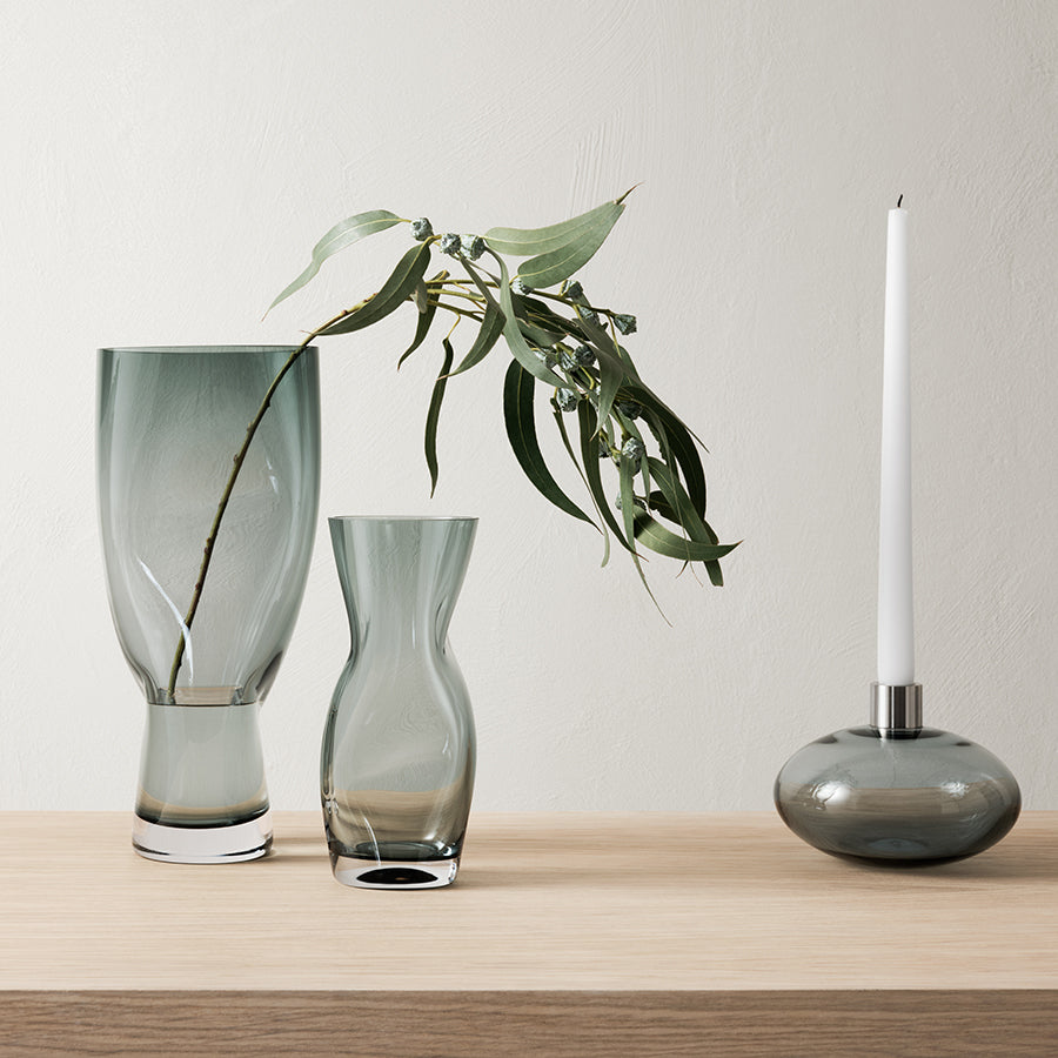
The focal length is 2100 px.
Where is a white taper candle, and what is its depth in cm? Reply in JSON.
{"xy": [896, 470], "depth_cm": 110.6}
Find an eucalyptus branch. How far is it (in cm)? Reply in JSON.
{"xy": [530, 366], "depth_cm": 103.0}
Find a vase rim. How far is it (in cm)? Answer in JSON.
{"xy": [202, 348], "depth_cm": 110.9}
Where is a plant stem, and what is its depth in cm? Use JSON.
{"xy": [226, 493], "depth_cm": 109.7}
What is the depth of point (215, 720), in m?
1.117
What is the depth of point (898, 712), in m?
1.115
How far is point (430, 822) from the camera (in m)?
1.066
